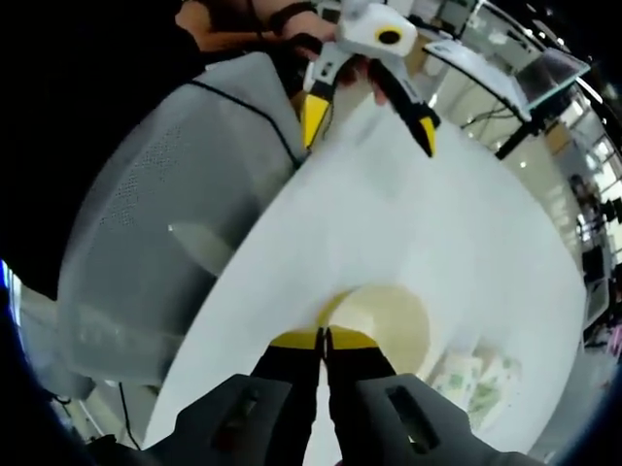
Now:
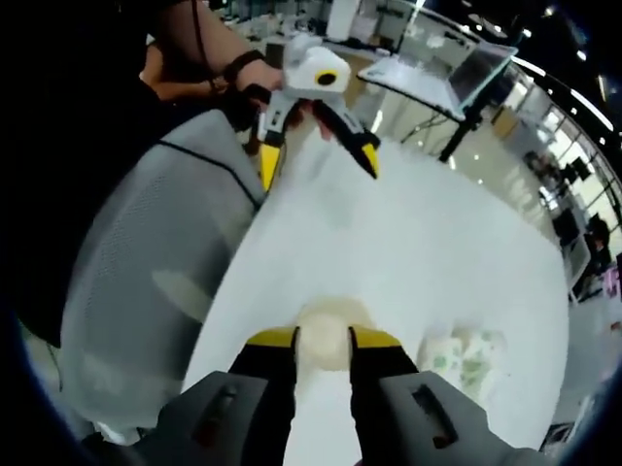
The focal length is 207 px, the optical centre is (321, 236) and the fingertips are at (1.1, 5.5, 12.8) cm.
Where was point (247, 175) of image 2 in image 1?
[288, 128]
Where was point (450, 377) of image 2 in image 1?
[460, 398]
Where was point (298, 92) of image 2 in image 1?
[355, 47]
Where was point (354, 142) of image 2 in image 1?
[411, 112]
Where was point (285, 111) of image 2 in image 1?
[338, 63]
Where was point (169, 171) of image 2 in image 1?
[200, 112]
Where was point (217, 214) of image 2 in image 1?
[251, 164]
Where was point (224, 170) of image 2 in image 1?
[264, 118]
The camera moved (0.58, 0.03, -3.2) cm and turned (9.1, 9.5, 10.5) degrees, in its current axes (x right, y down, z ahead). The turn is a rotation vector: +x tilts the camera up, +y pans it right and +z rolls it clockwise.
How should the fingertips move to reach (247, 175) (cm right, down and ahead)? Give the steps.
Same point in image 1: (288, 128)
Lens distortion: too large to triangulate
Depth ≈ 28.8 cm
Right of the camera ≈ -11.2 cm
Down from the camera ≈ -9.3 cm
From the fingertips = (right, down, depth) − fingertips = (-11.2, -9.3, 28.8) − (1.1, 5.5, 12.8) = (-12.3, -14.8, 16.0) cm
If I closed now, would that point be between the fingertips? no
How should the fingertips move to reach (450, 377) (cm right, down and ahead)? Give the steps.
Same point in image 1: (460, 398)
Lens distortion: too large to triangulate
Depth ≈ 17.5 cm
Right of the camera ≈ 16.0 cm
Down from the camera ≈ 17.7 cm
From the fingertips = (right, down, depth) − fingertips = (16.0, 17.7, 17.5) − (1.1, 5.5, 12.8) = (14.9, 12.2, 4.7) cm
If I closed now, would that point be between the fingertips? no
